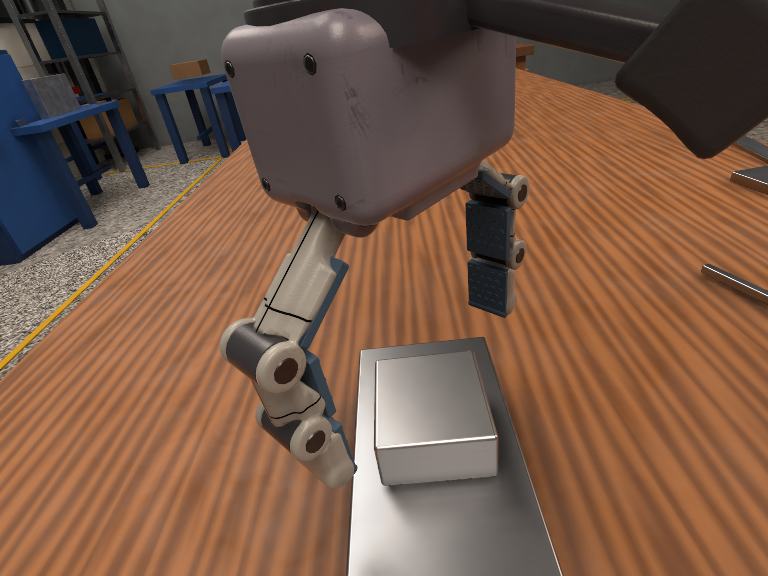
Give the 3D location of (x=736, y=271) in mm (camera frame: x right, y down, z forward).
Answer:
(316, -15, 391)

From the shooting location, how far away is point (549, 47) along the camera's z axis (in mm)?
5604

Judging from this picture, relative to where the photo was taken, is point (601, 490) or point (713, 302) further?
point (713, 302)

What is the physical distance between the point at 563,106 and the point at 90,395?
3.601 feet

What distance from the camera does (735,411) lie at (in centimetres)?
26.8

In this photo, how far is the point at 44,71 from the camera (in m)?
4.43

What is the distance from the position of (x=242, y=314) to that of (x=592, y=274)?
345mm

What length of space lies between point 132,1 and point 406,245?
650.0 centimetres

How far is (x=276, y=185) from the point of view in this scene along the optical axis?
128 millimetres

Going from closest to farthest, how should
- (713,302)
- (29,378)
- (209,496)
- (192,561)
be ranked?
(192,561)
(209,496)
(713,302)
(29,378)

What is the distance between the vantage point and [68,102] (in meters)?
3.50

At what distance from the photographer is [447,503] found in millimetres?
195

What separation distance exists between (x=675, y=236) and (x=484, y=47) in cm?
43.6

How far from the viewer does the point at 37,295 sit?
8.217 ft

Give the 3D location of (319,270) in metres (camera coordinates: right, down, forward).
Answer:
(-0.019, -0.005, 0.125)

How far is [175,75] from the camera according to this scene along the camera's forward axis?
15.409 ft

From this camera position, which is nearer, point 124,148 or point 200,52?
point 124,148

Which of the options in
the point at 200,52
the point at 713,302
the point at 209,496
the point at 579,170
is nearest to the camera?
the point at 209,496

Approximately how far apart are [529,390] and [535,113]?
903mm

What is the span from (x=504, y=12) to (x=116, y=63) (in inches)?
275.18

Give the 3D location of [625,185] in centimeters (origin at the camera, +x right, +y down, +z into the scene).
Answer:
(32.7, -13.9, 58.9)

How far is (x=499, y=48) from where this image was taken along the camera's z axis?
127 millimetres

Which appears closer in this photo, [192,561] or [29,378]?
[192,561]
